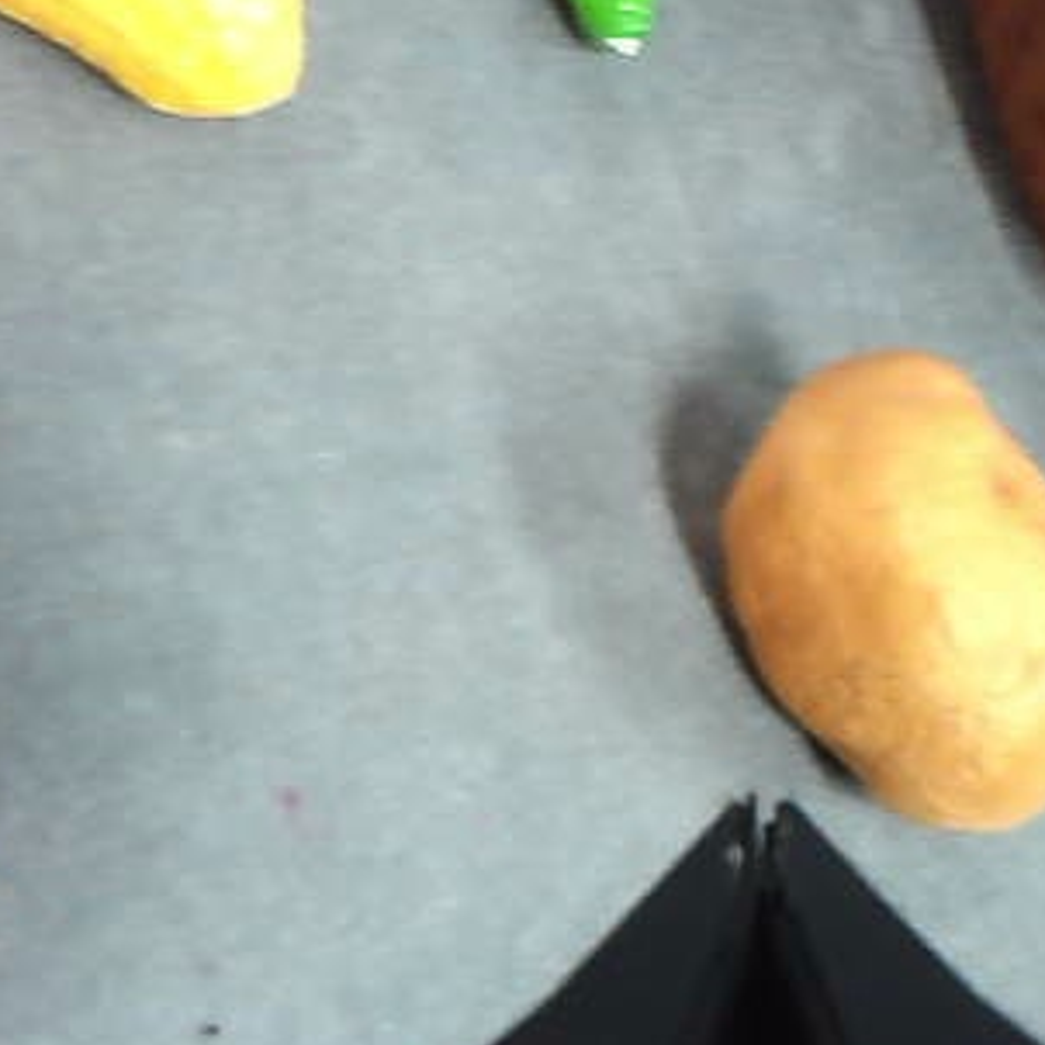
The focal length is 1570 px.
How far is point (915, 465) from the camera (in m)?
0.270
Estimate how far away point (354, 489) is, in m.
0.250
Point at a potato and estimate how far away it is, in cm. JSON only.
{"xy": [915, 589], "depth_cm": 26.6}
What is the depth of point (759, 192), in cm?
33.9
